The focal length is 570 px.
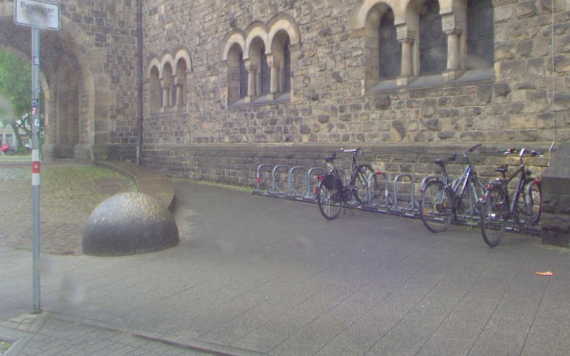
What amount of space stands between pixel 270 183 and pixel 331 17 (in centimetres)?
408

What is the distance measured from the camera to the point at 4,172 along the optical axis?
16.4 metres

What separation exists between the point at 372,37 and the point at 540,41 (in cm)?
367

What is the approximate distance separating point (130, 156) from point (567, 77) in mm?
15316

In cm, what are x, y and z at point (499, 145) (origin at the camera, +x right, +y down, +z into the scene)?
(333, -50, 890)

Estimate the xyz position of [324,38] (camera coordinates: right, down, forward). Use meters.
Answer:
(0.84, -2.89, 12.10)

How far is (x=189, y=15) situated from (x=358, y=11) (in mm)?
7543

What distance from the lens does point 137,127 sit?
20201 millimetres

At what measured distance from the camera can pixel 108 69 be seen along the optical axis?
19.4 m

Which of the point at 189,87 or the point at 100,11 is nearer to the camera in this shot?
the point at 189,87

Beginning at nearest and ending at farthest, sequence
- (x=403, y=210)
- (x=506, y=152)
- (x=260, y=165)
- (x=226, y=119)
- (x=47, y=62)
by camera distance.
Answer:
(x=506, y=152) < (x=403, y=210) < (x=260, y=165) < (x=226, y=119) < (x=47, y=62)

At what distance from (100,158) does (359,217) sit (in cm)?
1233

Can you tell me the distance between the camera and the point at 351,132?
11.6 m

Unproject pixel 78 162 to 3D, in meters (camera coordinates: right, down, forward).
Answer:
(-7.62, -0.53, 20.70)

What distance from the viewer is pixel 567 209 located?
683 cm

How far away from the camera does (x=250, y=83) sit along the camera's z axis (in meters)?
14.7

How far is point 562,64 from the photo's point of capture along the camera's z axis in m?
7.99

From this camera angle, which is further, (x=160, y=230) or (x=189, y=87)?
(x=189, y=87)

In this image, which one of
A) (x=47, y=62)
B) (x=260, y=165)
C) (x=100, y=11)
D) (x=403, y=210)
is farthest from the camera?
(x=47, y=62)

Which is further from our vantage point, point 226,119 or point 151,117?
point 151,117

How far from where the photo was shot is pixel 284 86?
1401cm

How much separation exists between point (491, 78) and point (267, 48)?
6.35 metres

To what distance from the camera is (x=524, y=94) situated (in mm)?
8513
